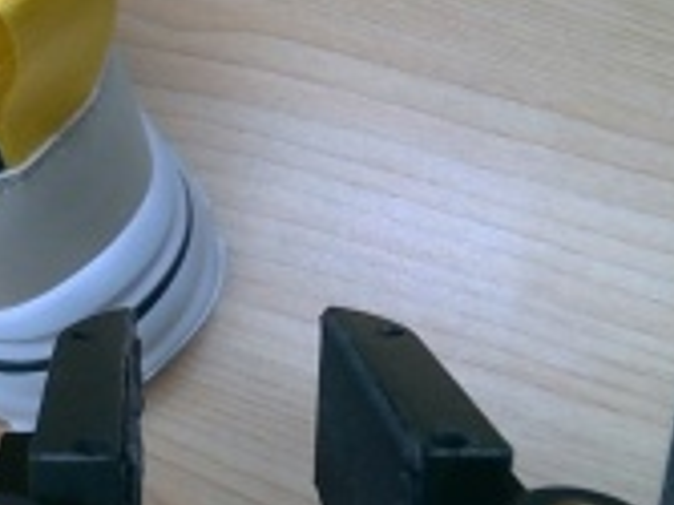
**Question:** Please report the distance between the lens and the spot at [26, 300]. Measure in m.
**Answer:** 0.157 m

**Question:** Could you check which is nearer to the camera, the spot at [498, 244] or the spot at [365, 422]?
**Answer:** the spot at [365, 422]

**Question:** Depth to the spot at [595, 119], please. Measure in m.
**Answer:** 0.247 m

